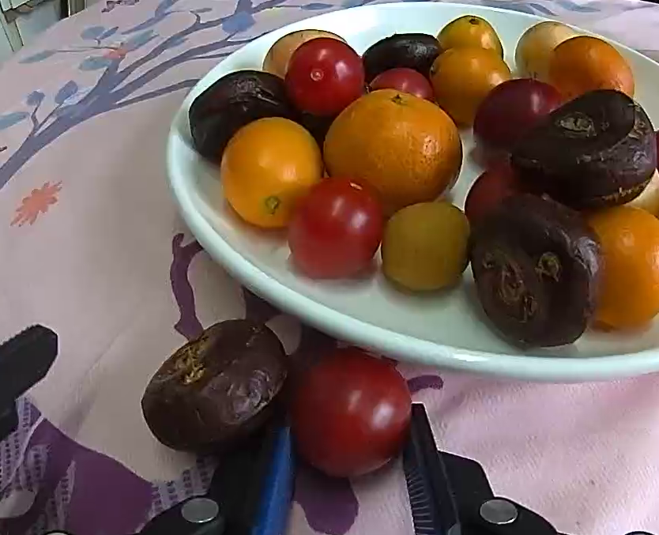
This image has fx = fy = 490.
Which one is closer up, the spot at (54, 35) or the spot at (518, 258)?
the spot at (518, 258)
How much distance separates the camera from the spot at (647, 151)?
11 cm
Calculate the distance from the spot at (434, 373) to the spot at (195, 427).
7 cm
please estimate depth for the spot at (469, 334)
14 cm
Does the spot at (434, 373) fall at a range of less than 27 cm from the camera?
yes
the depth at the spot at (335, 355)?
12 cm
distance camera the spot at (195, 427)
10 cm
